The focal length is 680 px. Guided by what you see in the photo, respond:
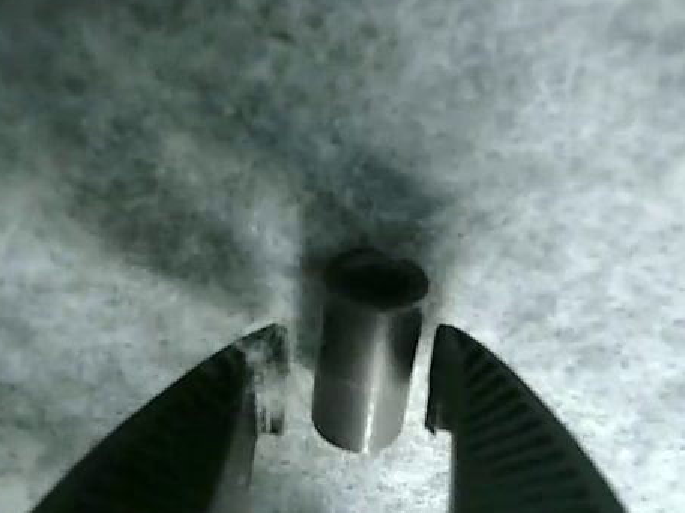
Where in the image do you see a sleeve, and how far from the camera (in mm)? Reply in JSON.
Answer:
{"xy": [367, 357], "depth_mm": 109}

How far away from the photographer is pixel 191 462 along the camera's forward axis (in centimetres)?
9.3

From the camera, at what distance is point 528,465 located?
9.2cm

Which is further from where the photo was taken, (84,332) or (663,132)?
(84,332)

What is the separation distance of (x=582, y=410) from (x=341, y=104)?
0.082 meters

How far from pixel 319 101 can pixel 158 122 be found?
0.025m

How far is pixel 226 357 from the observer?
11.1cm

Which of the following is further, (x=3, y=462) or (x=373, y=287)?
(x=3, y=462)

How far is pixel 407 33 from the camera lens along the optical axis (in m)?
0.095

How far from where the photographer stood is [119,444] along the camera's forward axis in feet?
0.308

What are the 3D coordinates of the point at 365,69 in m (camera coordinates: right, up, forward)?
(0.003, 0.028, 0.098)

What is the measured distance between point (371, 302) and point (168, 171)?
0.129ft

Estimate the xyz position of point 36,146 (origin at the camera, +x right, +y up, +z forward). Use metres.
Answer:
(-0.049, 0.018, 0.108)

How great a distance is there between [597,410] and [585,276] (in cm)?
3.5

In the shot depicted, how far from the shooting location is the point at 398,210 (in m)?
0.113

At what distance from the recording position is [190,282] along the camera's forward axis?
4.84 inches

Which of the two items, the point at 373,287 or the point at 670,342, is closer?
the point at 373,287

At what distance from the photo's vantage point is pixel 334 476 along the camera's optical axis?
0.501ft
